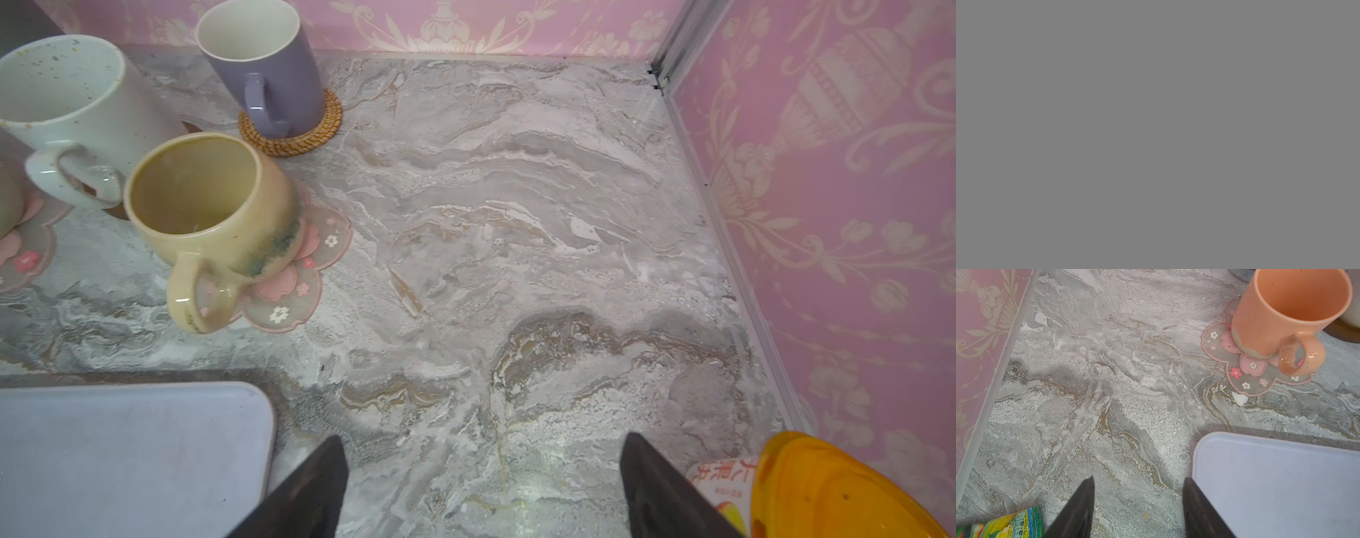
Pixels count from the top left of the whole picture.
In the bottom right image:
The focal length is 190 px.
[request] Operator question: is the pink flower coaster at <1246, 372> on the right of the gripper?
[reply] Yes
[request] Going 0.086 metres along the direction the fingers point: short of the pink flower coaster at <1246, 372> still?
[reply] Yes
